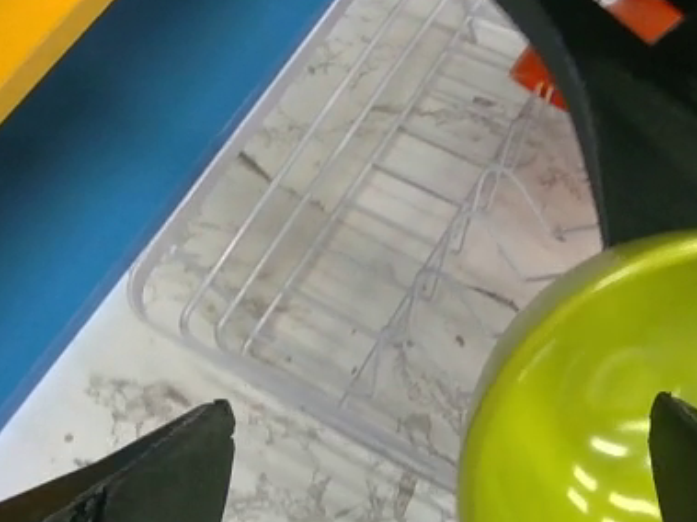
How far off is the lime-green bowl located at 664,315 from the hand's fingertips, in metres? 0.062 metres.
